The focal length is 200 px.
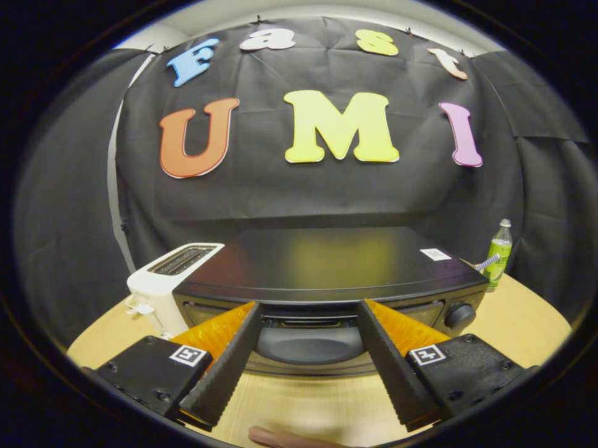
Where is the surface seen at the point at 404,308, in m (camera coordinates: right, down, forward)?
(0.089, 0.082, 0.142)

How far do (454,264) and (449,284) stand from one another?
0.052 m

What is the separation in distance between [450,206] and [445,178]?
0.109 m

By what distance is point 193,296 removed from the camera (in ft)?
0.521

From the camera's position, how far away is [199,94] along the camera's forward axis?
1.768 ft

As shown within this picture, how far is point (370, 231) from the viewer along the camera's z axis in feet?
1.091

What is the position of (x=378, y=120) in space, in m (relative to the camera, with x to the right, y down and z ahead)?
(0.247, -0.387, 0.540)

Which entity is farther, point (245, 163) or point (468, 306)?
point (245, 163)

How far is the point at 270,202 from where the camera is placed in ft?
1.838

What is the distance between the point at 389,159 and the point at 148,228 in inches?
33.70

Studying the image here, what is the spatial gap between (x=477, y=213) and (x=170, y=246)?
1.110 metres

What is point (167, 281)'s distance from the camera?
0.764 feet

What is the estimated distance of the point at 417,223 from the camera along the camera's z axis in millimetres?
548

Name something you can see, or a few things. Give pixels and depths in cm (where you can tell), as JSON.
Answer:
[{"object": "light wooden table", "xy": [531, 330]}, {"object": "black toaster oven", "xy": [331, 261], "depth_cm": 22.4}, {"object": "green bottle", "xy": [499, 248]}, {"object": "white slot toaster", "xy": [166, 289], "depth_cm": 21.5}, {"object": "round knob", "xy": [459, 315], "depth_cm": 13.2}]

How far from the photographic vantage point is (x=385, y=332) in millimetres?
90

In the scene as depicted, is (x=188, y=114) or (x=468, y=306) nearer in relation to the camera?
(x=468, y=306)

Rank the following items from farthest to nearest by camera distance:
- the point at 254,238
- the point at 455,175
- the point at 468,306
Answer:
the point at 455,175, the point at 254,238, the point at 468,306

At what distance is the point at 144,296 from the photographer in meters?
0.209
